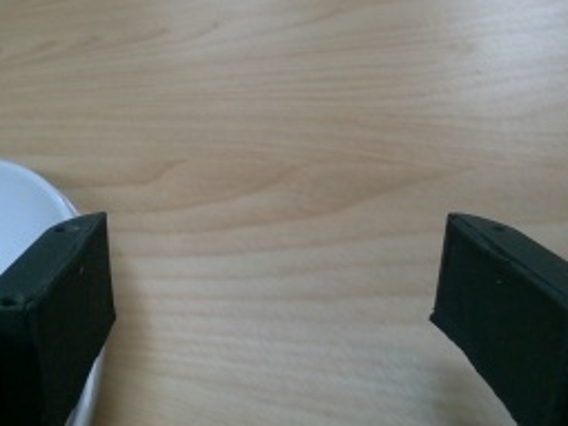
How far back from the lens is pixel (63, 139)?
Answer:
Around 231 mm
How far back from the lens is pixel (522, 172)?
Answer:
Around 157 mm
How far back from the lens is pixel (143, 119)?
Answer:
Around 224 mm
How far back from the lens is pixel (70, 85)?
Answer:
Around 259 mm
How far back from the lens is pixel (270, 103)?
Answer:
Around 207 mm
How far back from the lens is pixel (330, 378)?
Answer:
Around 134 mm
